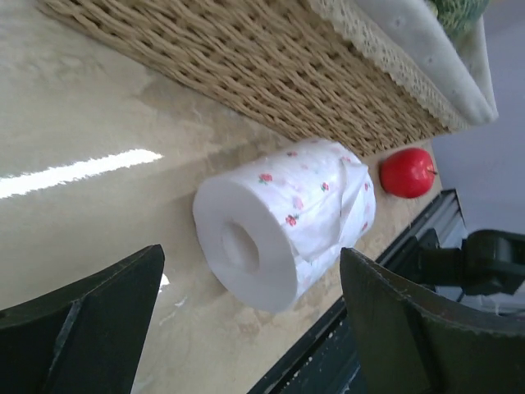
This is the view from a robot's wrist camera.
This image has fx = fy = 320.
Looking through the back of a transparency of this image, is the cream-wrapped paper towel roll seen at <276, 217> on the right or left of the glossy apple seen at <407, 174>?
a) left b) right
b
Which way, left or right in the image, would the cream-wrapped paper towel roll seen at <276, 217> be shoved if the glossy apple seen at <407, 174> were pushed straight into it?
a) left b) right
a
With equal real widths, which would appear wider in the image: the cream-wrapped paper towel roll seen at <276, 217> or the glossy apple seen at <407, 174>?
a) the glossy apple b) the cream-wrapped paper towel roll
b
